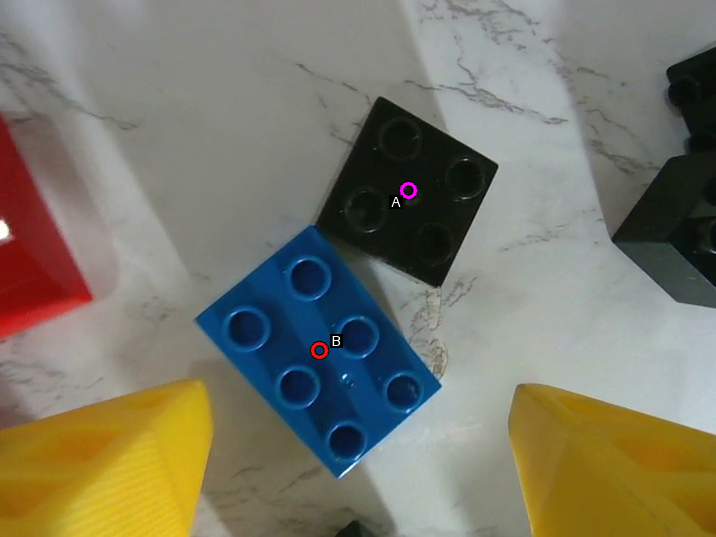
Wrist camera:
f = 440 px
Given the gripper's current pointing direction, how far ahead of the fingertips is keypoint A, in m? ~0.022 metres
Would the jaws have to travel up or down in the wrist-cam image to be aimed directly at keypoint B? Up
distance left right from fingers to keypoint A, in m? Right by 0.010 metres
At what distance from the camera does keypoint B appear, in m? ~0.093 metres
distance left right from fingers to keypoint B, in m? Left by 0.009 metres
